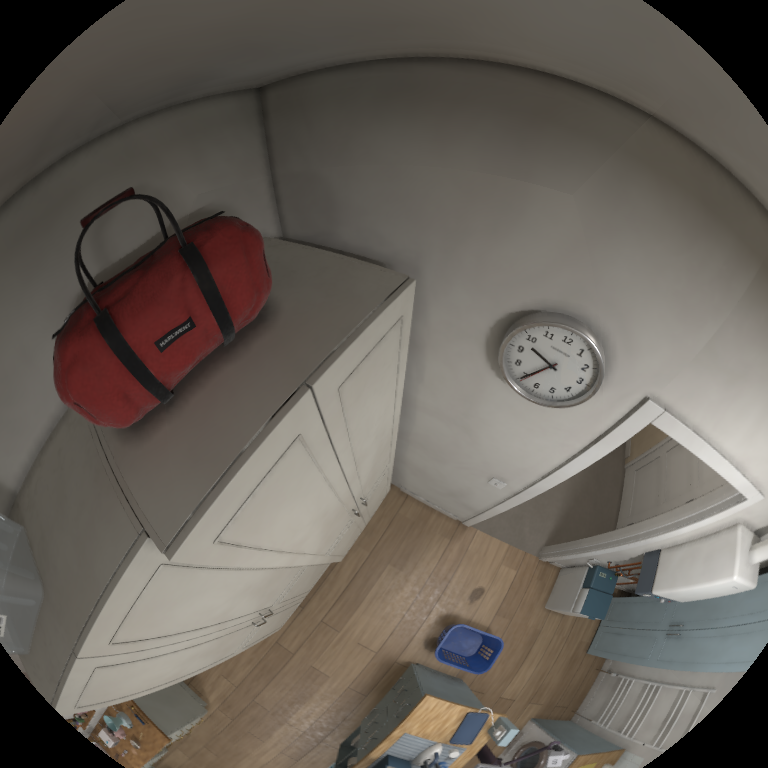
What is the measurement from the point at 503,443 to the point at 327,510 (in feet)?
2.408

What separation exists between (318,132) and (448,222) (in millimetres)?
433

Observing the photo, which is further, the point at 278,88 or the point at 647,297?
the point at 278,88

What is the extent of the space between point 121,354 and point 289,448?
329mm

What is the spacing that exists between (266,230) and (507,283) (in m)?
0.789

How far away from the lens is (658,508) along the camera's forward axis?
1.496 m

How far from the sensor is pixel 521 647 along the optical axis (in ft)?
4.734

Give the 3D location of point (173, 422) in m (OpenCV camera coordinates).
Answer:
(-0.382, 0.070, 0.404)

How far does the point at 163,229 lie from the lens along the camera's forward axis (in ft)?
1.148

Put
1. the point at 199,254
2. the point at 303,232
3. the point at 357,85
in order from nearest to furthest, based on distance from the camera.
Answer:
the point at 199,254, the point at 357,85, the point at 303,232

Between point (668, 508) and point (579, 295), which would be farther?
point (668, 508)

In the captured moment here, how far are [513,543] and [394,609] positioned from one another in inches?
46.99

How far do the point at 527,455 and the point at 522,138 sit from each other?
107.5cm

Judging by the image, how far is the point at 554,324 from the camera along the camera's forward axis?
546mm

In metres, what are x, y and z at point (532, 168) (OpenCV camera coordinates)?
(0.284, -0.412, 0.367)

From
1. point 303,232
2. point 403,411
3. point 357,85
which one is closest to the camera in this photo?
point 357,85

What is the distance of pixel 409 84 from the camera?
0.332 meters

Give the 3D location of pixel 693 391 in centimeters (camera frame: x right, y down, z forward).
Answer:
(81.2, 2.0, 40.4)

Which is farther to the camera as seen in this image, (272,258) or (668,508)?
(668,508)

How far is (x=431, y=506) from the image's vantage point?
2.262 meters

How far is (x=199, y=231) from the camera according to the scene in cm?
33.6

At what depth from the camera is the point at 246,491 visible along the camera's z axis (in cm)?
40.2

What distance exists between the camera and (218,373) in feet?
1.536
